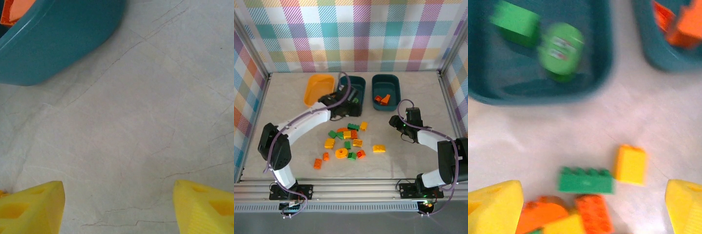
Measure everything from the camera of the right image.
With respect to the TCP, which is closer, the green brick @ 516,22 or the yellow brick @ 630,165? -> yellow brick
